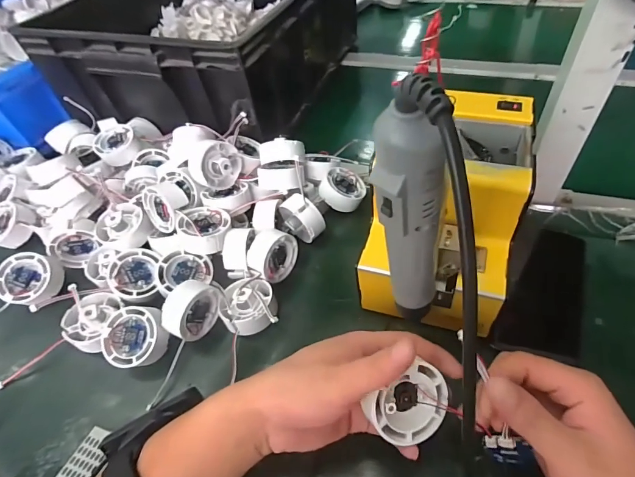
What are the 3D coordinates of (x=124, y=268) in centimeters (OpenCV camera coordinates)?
(-19.9, 3.0, 41.1)

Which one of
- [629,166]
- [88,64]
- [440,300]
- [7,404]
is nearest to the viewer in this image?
[440,300]

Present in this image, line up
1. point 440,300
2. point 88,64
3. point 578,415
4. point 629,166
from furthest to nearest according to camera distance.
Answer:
point 629,166, point 88,64, point 440,300, point 578,415

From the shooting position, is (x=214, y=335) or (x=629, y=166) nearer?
(x=214, y=335)

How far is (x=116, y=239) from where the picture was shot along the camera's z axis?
1.415 ft

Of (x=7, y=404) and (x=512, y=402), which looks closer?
(x=512, y=402)

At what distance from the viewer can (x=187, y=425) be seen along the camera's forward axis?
0.260m

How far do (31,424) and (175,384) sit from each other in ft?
0.387

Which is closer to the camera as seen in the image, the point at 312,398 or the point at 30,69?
the point at 312,398

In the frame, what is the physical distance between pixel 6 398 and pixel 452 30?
1.323m

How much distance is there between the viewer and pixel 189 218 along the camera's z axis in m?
0.412

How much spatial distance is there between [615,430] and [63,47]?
0.681 meters

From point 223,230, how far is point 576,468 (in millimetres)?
344

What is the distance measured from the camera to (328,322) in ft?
1.214

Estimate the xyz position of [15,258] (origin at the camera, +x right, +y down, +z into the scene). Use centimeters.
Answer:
(-32.0, 2.1, 43.4)

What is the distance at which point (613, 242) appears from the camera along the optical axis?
0.378 m

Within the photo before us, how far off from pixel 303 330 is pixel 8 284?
0.321 metres

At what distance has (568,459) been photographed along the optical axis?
18.5cm

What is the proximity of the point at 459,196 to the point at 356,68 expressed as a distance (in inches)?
27.38

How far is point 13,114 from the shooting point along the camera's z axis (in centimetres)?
57.3

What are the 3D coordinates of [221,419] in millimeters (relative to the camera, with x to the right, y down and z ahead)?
(-60, 117, 248)

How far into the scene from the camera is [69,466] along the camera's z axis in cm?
32.8

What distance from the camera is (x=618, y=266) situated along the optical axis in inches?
14.23
